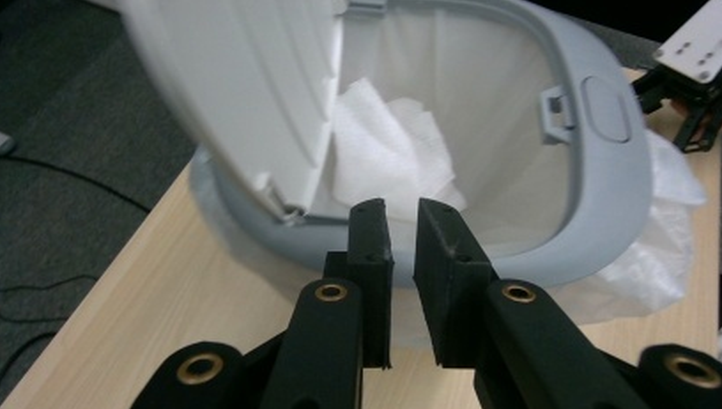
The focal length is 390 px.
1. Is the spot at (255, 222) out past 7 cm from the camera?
Yes
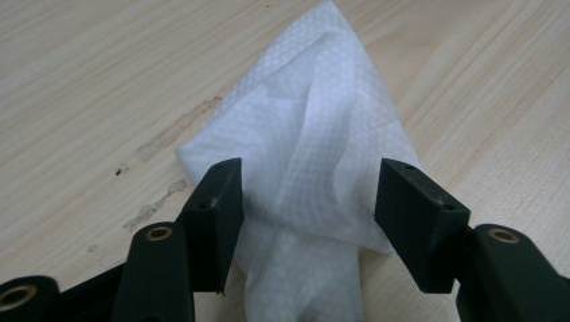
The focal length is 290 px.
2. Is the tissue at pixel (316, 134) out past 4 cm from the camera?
Yes
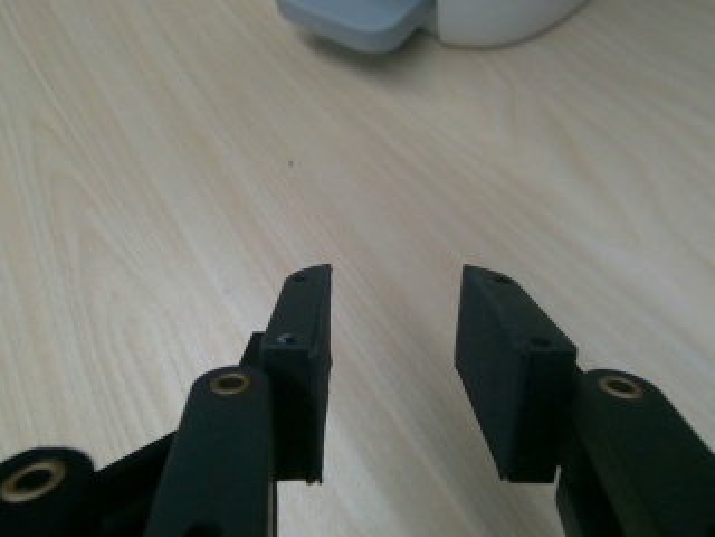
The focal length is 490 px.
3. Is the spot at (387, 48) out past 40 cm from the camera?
No
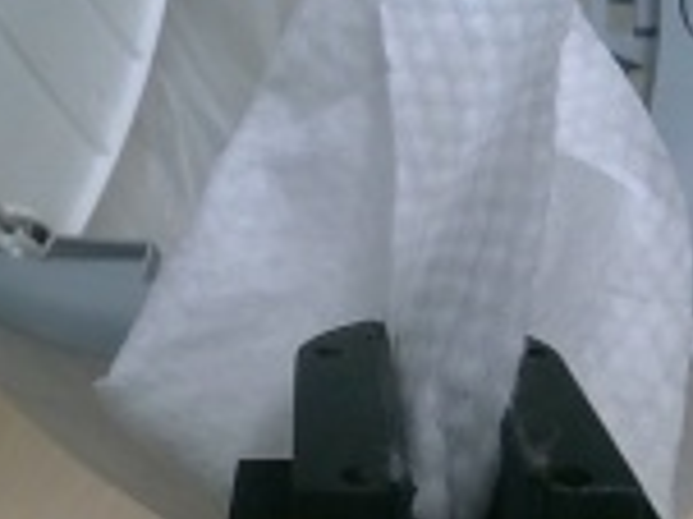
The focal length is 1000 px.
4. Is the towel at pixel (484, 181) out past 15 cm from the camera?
No
